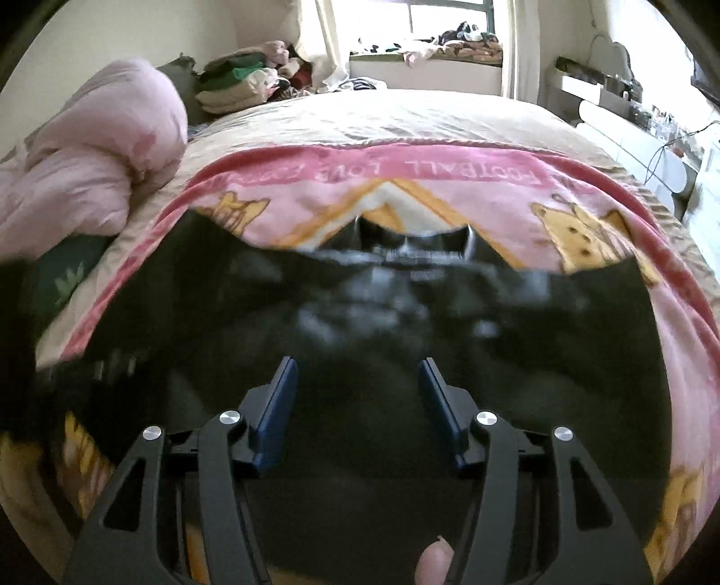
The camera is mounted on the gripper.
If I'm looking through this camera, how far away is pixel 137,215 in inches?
21.3 inches
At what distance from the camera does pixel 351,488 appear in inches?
4.2 inches
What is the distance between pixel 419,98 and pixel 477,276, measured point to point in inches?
42.6 inches
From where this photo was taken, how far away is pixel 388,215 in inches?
13.0 inches
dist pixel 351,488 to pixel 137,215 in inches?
31.0 inches
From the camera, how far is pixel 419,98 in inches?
35.6 inches
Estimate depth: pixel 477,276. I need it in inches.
7.4 inches
